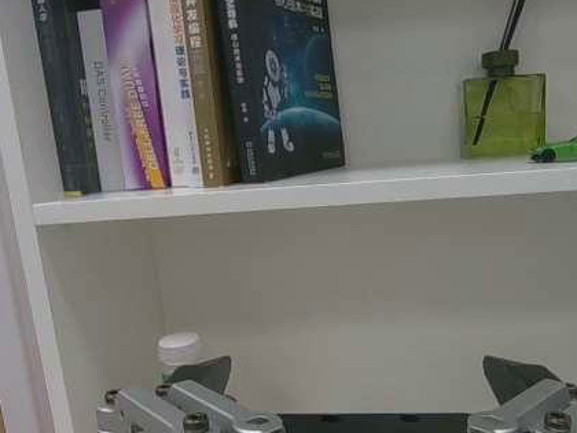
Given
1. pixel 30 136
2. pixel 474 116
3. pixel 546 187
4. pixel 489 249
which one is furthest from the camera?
pixel 489 249

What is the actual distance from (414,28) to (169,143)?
0.321 m

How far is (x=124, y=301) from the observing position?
24.74 inches

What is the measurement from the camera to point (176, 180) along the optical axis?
1.713 feet

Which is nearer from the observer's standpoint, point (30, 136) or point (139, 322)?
point (30, 136)

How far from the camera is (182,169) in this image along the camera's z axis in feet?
1.684

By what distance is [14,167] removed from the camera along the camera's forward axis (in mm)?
438

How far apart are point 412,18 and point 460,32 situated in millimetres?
58

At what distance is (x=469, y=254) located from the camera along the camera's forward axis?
665mm

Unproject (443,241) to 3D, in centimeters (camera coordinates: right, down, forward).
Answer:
(19.5, 3.1, 66.7)

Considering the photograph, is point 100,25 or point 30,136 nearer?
point 30,136

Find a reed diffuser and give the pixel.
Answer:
(503,110)

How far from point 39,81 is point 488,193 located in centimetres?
39.8

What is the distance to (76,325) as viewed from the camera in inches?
20.71

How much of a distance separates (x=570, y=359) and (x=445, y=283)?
0.633ft

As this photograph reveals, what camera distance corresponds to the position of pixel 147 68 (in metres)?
0.512

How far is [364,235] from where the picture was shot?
2.233ft

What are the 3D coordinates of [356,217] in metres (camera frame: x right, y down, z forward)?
(0.085, 0.002, 0.666)
